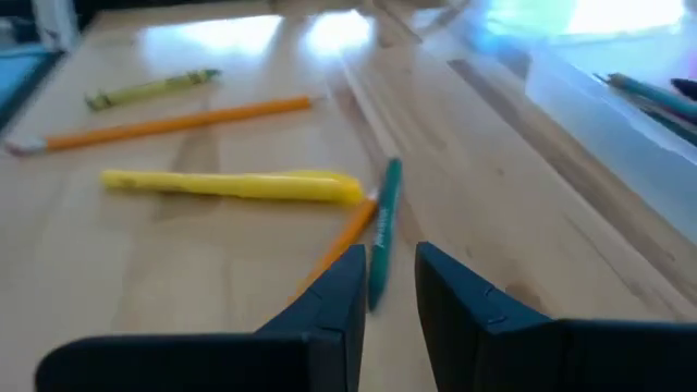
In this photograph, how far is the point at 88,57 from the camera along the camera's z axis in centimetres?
31.1

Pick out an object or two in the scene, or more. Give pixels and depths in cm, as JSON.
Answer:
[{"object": "orange pencil", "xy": [343, 233], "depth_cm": 16.1}, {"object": "green crayon", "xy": [154, 89], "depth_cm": 25.9}, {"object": "yellow highlighter", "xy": [234, 185], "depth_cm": 17.9}, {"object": "green pen", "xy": [383, 219], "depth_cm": 16.6}]

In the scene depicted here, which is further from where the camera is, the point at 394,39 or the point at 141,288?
the point at 394,39

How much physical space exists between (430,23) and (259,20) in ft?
0.594

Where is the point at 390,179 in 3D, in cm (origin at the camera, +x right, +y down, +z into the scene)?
(1.8, -0.9, 18.7)

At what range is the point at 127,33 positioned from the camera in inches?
13.83

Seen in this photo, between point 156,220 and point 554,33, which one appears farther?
point 554,33

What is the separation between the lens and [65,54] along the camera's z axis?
12.39 inches

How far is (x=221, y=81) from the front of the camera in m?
0.275

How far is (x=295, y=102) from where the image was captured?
0.244m

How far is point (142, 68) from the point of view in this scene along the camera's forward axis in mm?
293

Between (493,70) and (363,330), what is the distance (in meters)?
0.265

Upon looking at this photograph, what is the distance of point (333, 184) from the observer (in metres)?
0.174

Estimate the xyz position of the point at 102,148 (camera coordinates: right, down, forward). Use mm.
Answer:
(-154, -29, 212)

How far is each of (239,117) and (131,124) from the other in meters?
0.067

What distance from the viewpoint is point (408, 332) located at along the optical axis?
13.0 cm

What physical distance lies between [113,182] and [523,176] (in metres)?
0.219

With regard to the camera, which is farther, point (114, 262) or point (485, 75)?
point (485, 75)
